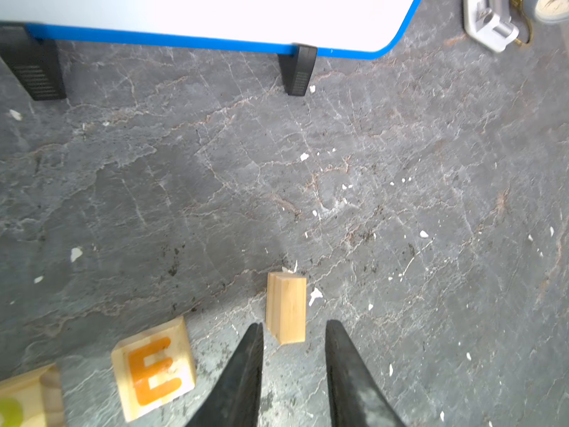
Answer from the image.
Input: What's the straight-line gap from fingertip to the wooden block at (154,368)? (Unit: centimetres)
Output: 7.0
